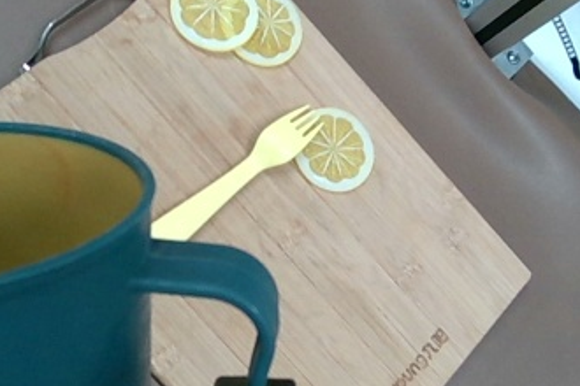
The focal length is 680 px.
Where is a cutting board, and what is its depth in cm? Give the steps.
Position in the image: (394, 274)
Opposite edges: (104, 30), (454, 370)
Span in pixels = √((454 - 104)² + (370 - 30)²) = 488 px
Physical span ≈ 32.2 cm
Distance = focal length · physical span / span in pixels = 680 · 32.2 / 488 = 44.9 cm
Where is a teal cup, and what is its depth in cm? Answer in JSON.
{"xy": [13, 341], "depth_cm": 9.7}
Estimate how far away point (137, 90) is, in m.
0.433
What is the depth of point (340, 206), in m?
0.460
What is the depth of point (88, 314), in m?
0.105
